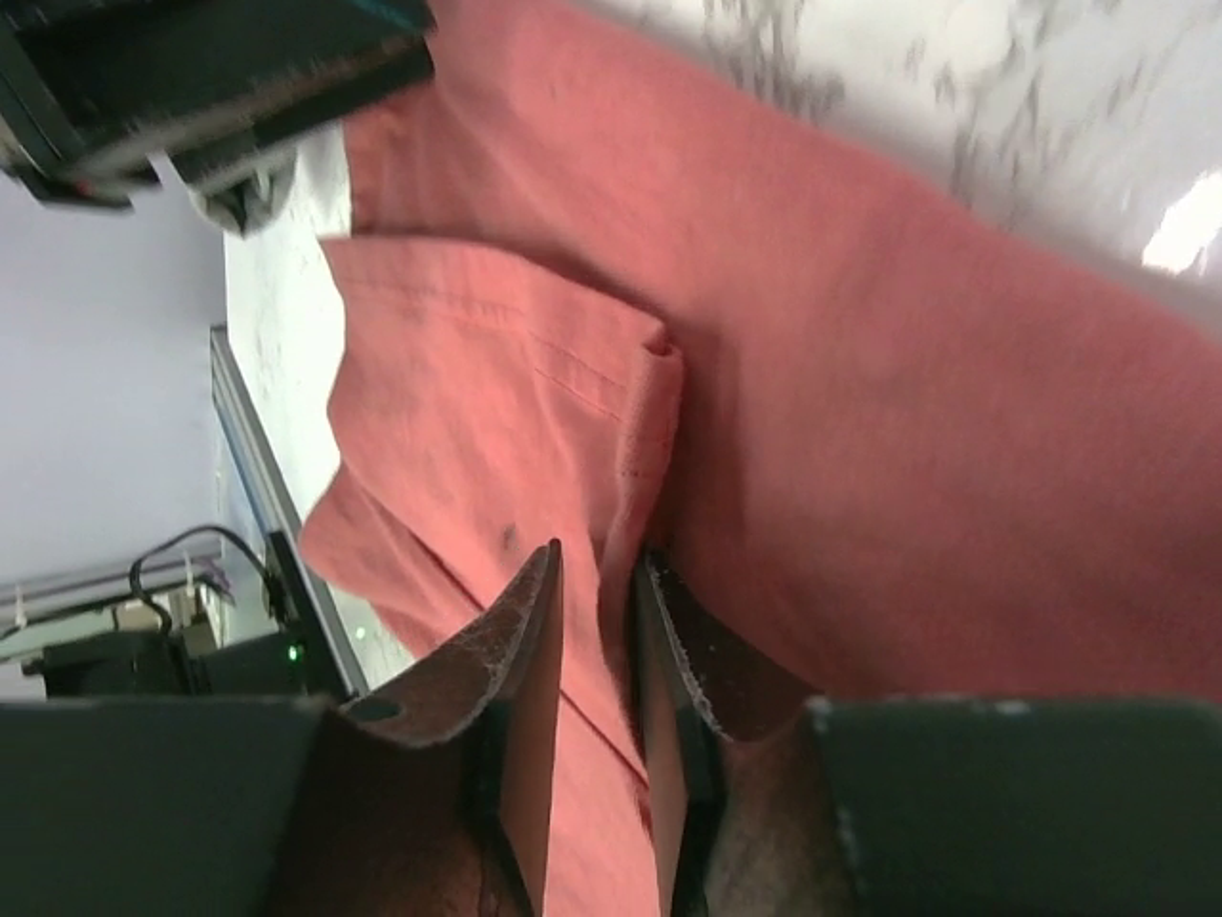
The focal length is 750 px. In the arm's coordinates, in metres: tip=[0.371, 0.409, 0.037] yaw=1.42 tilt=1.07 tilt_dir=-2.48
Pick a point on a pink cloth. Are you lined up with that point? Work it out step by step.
Pink cloth: at (940, 467)
Going straight down, the gripper lands at: (600, 563)
Error right in the picture ≈ 0.063 m
Error up in the picture ≈ 0.030 m
Picture right, in the arm's axes = (cos(yaw), sin(yaw)) = (cos(1.42), sin(1.42)) = (0.150, 0.989)
Picture up, in the arm's axes = (-sin(yaw), cos(yaw)) = (-0.989, 0.150)
Move = error right × picture right + error up × picture up = 0.063 × (0.150, 0.989) + 0.030 × (-0.989, 0.150) = (-0.020, 0.067) m
New position = tip + move = (0.371, 0.409) + (-0.020, 0.067) = (0.351, 0.476) m
Length of the move = √((-0.020)² + 0.067²) = 0.070 m
Lined up (within 0.02 m)? 0.070 ≥ 0.02, so no
